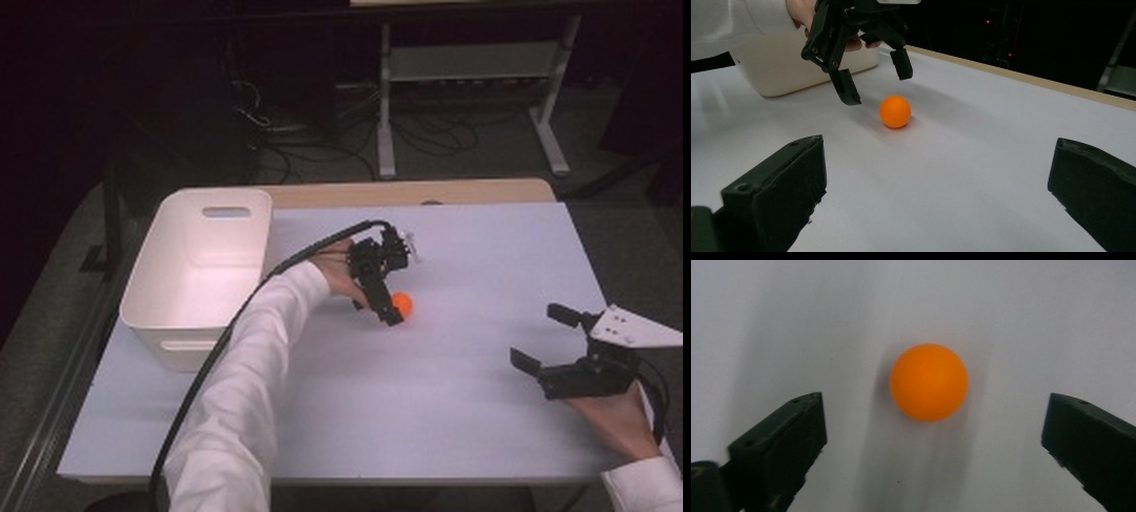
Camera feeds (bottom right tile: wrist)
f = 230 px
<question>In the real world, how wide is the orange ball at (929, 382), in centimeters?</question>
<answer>4.0 cm</answer>
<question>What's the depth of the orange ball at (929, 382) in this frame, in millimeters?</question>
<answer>I'd estimate 108 mm.</answer>
